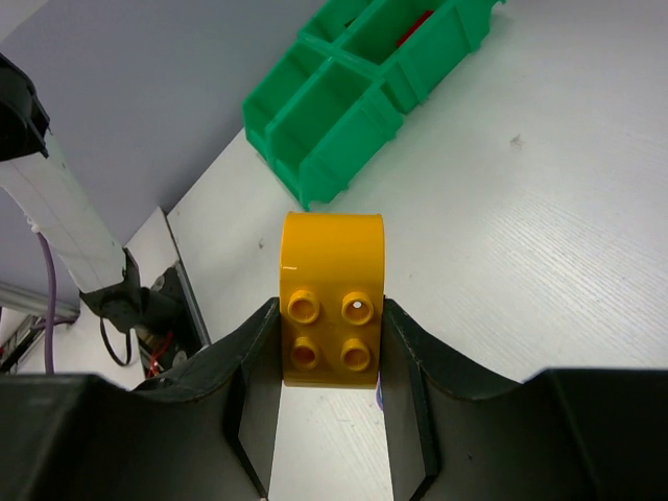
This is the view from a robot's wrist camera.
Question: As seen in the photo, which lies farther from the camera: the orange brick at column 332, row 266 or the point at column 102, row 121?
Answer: point at column 102, row 121

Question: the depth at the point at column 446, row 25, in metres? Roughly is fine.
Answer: 0.47

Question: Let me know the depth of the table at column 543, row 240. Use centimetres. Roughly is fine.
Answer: 36

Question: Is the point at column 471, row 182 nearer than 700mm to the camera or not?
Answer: Yes

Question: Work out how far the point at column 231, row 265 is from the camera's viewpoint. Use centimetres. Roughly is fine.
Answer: 62

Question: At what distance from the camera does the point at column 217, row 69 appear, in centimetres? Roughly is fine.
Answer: 73

